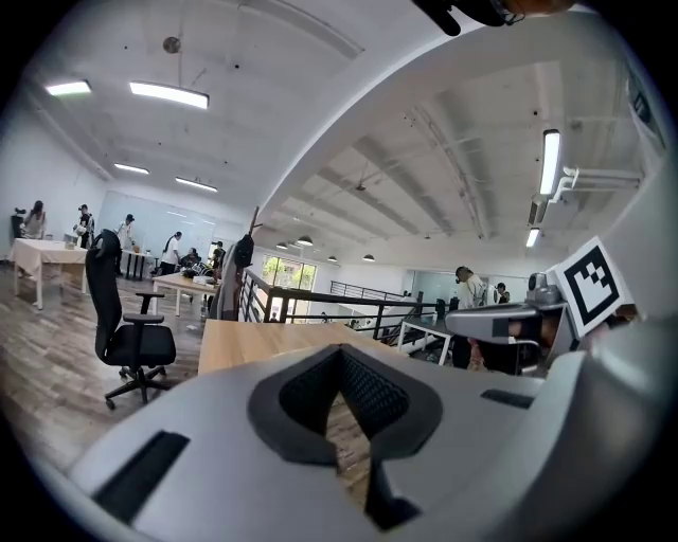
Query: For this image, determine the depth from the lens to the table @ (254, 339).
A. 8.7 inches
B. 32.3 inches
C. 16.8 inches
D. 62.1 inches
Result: B.
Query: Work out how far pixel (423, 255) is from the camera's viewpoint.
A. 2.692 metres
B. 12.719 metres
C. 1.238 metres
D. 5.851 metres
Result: D.
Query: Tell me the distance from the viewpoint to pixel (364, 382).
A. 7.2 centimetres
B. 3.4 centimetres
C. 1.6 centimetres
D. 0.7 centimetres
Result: A.
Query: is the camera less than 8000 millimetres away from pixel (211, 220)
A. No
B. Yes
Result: B.
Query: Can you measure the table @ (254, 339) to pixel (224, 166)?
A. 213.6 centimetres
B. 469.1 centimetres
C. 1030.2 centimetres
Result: B.
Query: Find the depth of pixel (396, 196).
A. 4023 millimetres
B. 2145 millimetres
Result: A.
